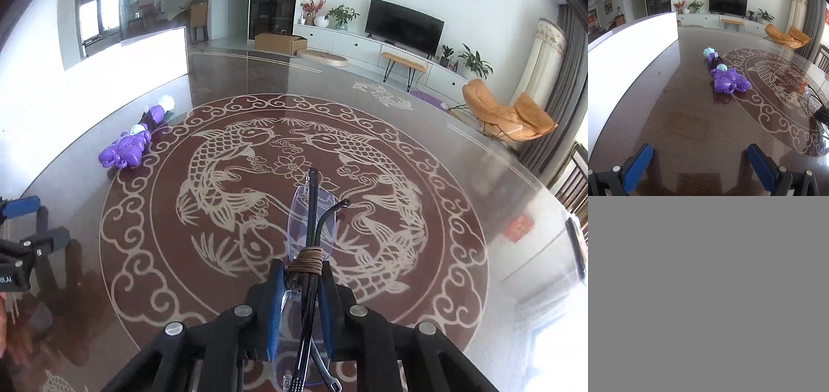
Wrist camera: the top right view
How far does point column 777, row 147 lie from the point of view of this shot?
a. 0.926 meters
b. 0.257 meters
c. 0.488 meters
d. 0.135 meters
d
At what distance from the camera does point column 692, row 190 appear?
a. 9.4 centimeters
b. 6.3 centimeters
a
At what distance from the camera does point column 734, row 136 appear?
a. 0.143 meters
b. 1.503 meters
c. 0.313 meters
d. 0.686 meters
a
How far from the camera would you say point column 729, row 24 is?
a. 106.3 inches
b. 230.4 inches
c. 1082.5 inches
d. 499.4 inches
a
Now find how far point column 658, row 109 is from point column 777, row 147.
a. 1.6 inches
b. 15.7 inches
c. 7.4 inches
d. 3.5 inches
c
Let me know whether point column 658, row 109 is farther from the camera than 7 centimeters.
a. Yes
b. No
a
